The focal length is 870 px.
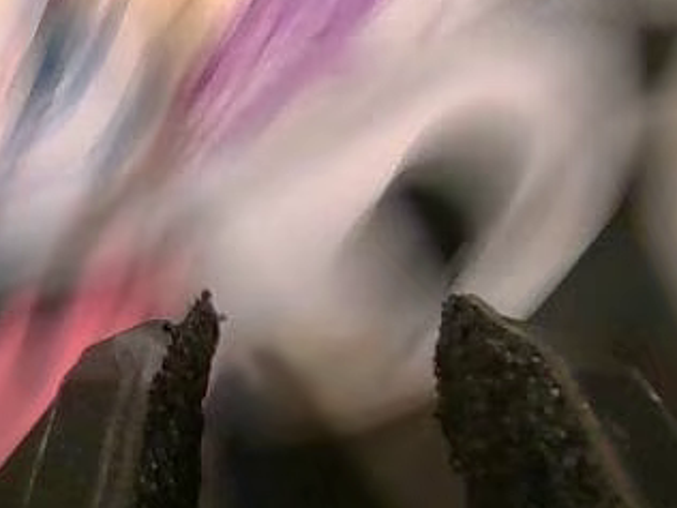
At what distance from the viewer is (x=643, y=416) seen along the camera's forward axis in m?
0.076

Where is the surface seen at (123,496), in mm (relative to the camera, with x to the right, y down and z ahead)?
(-17, 19, 66)

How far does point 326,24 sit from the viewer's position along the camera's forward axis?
17.5cm

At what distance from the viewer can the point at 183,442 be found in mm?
86

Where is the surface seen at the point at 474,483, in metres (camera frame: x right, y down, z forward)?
(0.014, 0.025, 0.095)

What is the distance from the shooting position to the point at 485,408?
0.092 metres

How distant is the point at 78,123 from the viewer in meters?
0.180

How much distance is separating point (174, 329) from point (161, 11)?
12.7 centimetres

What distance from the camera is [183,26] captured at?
193 millimetres

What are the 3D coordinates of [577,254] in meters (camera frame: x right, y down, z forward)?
(0.033, 0.000, 0.127)

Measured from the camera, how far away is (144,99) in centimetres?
18.0

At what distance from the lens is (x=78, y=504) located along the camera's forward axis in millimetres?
65

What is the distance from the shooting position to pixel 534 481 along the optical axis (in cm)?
7.8
